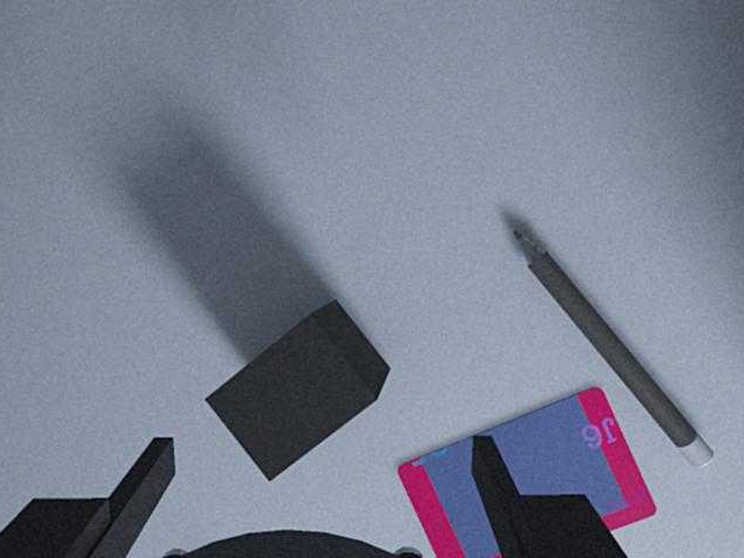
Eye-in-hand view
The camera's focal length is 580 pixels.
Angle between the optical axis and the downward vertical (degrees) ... 9
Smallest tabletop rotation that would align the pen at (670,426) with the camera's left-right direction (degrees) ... 50
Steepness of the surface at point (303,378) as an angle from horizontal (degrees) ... 0
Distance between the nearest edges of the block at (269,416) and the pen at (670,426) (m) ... 0.065
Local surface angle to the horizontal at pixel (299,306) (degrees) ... 0
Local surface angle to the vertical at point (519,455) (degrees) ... 90
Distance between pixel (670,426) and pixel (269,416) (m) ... 0.143
